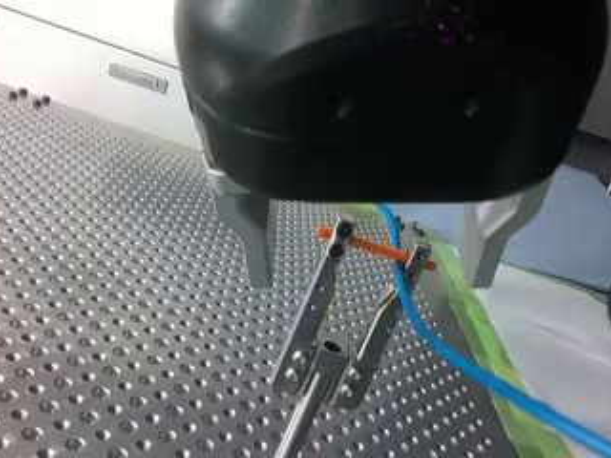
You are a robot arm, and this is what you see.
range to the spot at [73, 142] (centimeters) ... 66.4
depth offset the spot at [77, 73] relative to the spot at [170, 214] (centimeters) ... 59.5
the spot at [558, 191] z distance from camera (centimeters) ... 117.1
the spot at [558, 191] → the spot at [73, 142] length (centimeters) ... 92.5
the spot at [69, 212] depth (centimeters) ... 50.1
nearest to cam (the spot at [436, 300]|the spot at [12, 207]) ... spot at [12, 207]
